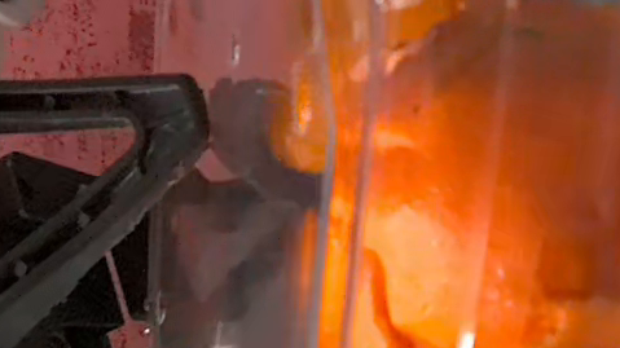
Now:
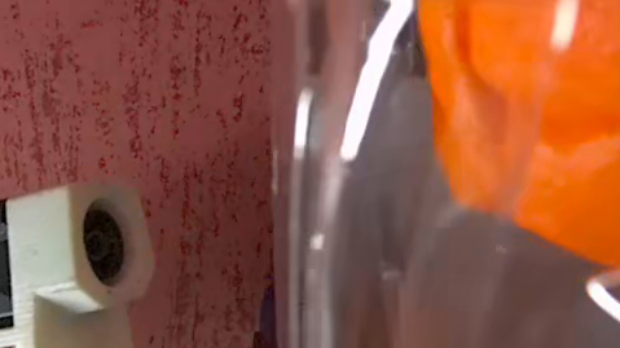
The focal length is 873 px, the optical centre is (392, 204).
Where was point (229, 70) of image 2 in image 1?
hidden
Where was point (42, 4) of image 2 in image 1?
out of view
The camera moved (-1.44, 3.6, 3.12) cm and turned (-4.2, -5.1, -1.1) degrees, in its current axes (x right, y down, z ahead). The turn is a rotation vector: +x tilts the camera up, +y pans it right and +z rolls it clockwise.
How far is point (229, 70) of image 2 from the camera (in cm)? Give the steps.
In image 1: hidden, so can't triangulate
Depth ≈ 67.2 cm
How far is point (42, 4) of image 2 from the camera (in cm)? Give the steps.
In image 1: out of view, so can't triangulate
Depth ≈ 61.7 cm
